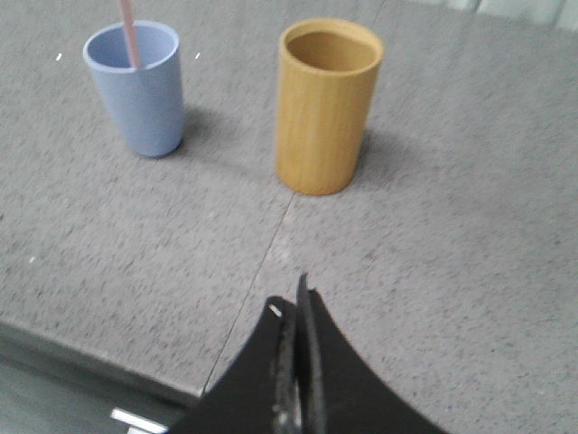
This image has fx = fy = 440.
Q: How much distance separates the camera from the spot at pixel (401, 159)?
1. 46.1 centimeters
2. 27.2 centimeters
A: 1. 46.1 centimeters
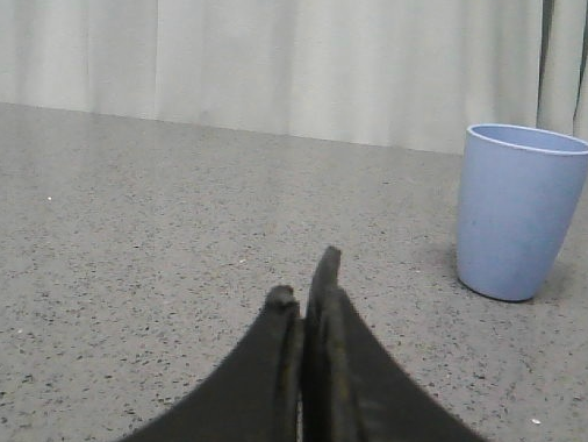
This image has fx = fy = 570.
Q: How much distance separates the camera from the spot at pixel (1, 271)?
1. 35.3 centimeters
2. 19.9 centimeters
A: 1. 35.3 centimeters
